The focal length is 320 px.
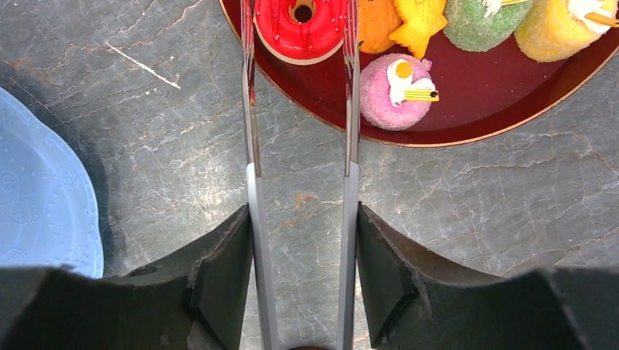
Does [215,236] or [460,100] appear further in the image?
[460,100]

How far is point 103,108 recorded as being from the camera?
0.853ft

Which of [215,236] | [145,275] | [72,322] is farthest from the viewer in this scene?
[215,236]

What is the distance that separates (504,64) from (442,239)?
0.144 metres

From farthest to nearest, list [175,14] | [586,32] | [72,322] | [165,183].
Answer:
[165,183] → [175,14] → [586,32] → [72,322]

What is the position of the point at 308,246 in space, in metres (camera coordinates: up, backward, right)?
(-0.061, -0.272, 0.000)

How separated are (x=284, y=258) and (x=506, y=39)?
0.244 meters

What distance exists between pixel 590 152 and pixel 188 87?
12.68 inches

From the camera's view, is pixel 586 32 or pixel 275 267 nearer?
pixel 586 32

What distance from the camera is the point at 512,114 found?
228 millimetres

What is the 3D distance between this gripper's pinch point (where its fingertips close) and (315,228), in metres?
0.123

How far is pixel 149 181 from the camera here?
0.883 ft

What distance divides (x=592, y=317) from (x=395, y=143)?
0.199 meters

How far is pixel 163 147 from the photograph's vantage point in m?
0.263

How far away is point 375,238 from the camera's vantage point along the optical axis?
0.103 meters

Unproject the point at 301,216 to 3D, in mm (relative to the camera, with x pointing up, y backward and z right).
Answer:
(-34, -267, -6)

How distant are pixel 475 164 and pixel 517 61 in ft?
0.266

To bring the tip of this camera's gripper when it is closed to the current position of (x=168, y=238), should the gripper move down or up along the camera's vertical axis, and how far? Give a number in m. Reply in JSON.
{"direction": "down", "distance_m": 0.039}

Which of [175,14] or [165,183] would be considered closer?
[175,14]

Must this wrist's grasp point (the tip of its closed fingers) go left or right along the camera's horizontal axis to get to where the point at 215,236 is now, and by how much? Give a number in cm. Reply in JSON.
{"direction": "left", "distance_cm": 2.8}

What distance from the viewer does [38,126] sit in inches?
9.79

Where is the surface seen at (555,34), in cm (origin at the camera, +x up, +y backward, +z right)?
(9.3, -20.6, 16.3)

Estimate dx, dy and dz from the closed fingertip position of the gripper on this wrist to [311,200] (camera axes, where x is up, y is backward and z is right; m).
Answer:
(-0.003, -0.115, 0.004)

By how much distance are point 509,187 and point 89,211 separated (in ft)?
1.140

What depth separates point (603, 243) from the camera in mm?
258

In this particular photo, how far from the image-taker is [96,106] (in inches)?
10.24

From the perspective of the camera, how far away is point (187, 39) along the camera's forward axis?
0.246 metres
